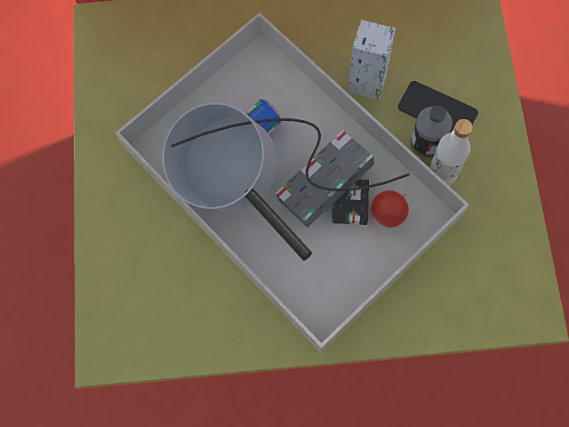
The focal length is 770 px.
> Length of the straight line joining the phone at pixel column 432, row 97 and the bottle at pixel column 430, row 130?
0.16 m.
> Length of the straight line joining the spot at pixel column 180, row 183 and the spot at pixel column 349, row 374?
0.90 m.
> Length of the straight line joining the spot at pixel column 36, row 147 and the spot at pixel column 209, row 176?
1.05 m.
> Length of the straight line joining the spot at pixel column 16, row 367 and the spot at pixel column 205, row 191?
1.00 m.
> If I'm looking through this camera, how far away is the bottle at pixel column 430, row 130?
1.50 m.
> i need the depth for the spot at pixel column 180, row 183
1.51 m.
> Relative to the camera, is the spot at pixel column 36, row 147 nearer than the spot at pixel column 209, row 176?
No.
